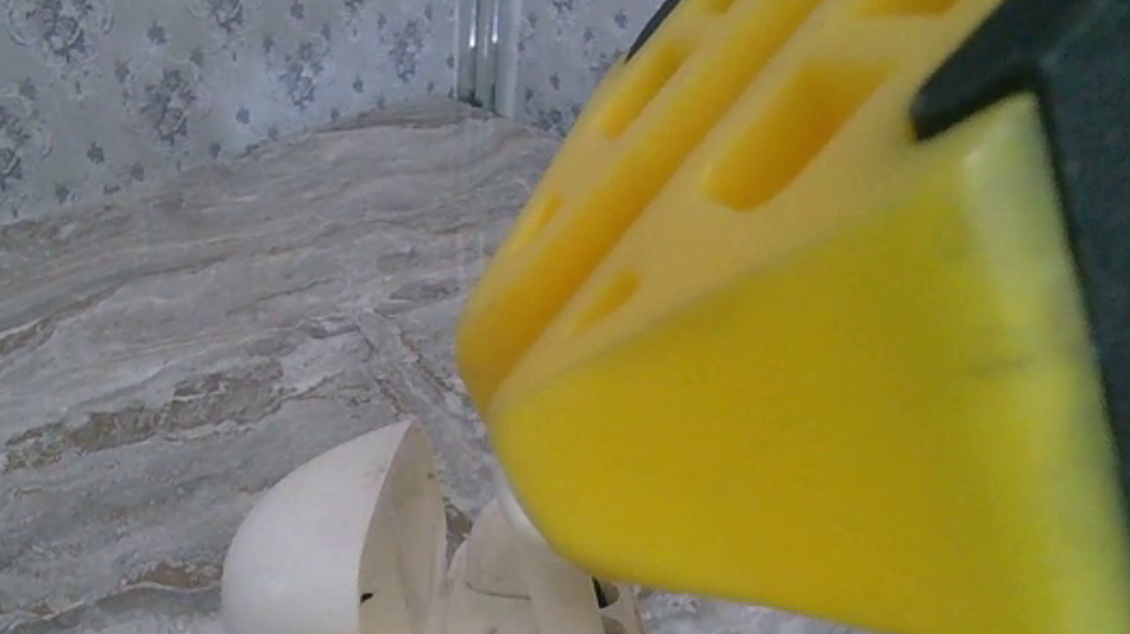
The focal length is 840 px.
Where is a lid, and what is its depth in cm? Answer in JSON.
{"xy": [339, 553], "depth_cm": 6.9}
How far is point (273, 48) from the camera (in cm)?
61.4
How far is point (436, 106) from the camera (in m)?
0.719
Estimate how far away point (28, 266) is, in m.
0.455
